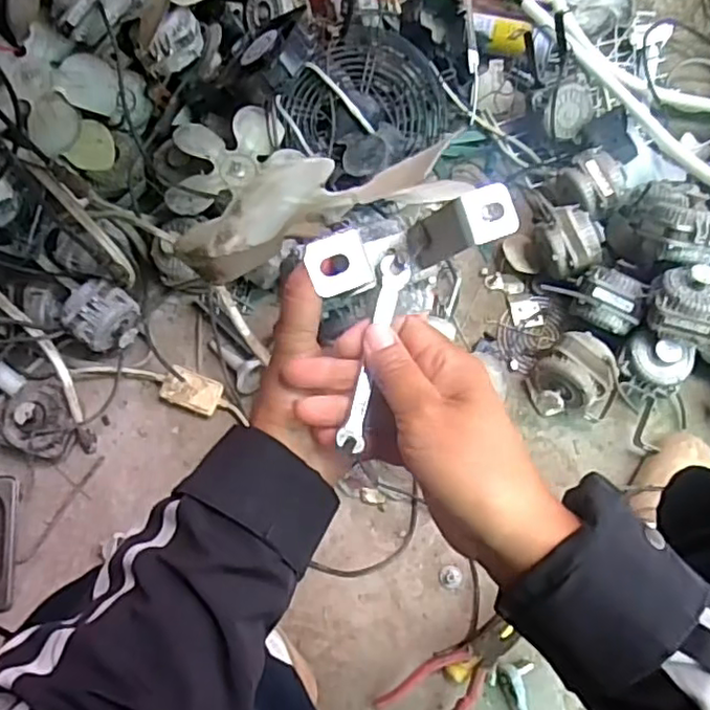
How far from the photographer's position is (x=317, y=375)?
0.336m

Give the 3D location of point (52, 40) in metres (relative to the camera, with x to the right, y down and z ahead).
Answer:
(-0.362, -0.377, 0.788)

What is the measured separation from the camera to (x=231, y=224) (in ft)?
1.078

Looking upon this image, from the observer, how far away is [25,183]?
0.796 m

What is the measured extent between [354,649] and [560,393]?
388 mm

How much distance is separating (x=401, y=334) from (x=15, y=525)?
0.672 m

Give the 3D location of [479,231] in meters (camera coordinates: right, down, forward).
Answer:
(0.057, -0.057, 0.303)

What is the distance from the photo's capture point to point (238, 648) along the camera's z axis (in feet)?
1.042

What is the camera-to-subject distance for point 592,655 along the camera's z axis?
281 mm

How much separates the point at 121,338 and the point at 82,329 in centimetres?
4.9

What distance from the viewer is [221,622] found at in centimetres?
31.0

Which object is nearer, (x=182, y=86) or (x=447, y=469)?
(x=447, y=469)

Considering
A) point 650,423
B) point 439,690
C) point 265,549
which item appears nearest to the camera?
point 265,549

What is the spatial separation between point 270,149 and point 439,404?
0.639 meters

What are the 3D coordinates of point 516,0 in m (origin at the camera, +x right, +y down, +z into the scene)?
(0.235, -0.515, 0.956)

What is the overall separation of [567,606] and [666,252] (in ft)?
1.954

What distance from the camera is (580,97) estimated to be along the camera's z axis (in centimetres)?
87.6

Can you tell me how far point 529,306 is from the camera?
88.1 centimetres

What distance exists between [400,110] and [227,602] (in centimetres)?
73.3

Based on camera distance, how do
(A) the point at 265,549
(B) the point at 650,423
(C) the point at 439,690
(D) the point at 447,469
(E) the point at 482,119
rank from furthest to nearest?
(E) the point at 482,119, (B) the point at 650,423, (C) the point at 439,690, (A) the point at 265,549, (D) the point at 447,469

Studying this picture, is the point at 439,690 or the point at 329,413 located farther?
the point at 439,690

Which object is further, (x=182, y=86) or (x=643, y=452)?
(x=182, y=86)

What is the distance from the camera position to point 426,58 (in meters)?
0.893
